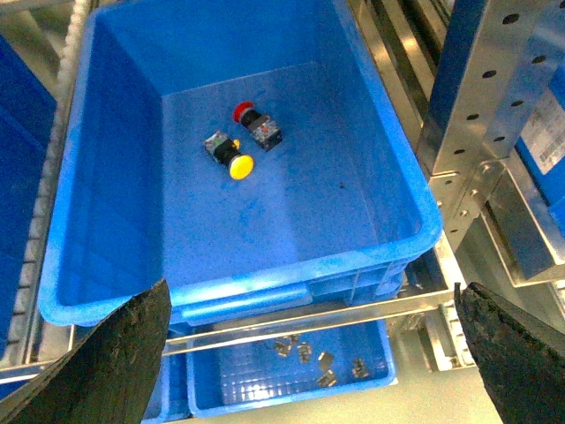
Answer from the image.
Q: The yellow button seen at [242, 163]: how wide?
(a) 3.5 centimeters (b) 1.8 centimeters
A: a
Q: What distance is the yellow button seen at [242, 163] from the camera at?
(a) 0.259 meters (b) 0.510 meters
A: b
